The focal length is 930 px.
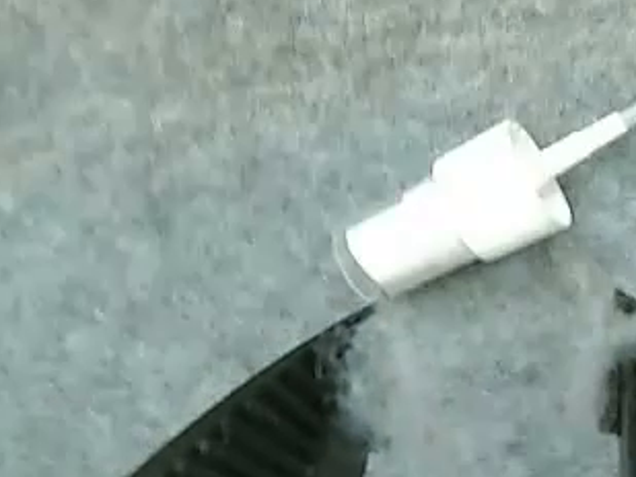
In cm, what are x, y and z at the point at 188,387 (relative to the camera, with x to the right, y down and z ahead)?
(-2.8, 3.2, 20.8)

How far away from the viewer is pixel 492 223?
16.9cm

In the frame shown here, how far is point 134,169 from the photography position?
7.67 inches

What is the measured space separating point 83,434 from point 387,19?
11.5 cm

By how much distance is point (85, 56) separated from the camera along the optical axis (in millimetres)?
189

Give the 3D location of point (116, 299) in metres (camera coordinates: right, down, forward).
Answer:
(-0.042, 0.013, 0.205)

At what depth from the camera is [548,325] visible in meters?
0.19

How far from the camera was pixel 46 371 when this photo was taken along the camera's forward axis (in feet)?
0.70

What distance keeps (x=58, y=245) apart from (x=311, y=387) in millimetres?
100

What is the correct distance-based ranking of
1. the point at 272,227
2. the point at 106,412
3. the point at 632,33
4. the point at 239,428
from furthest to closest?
the point at 106,412 > the point at 272,227 > the point at 632,33 > the point at 239,428

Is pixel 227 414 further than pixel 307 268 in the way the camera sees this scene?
No

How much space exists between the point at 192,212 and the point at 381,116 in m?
0.04

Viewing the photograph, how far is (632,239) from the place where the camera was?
180mm

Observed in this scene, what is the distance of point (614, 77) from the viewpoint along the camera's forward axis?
0.17 metres

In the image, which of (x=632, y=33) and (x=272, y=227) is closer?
(x=632, y=33)

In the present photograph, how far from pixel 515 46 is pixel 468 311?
5.6 cm

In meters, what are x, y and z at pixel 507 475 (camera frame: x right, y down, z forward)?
(0.041, 0.052, 0.202)

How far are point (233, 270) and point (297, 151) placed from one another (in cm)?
3.0

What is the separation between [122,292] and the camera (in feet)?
0.67

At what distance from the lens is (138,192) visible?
196mm

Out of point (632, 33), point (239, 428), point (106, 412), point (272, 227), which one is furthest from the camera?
point (106, 412)

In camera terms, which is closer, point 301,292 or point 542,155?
point 542,155

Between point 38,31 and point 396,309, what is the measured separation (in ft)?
0.30
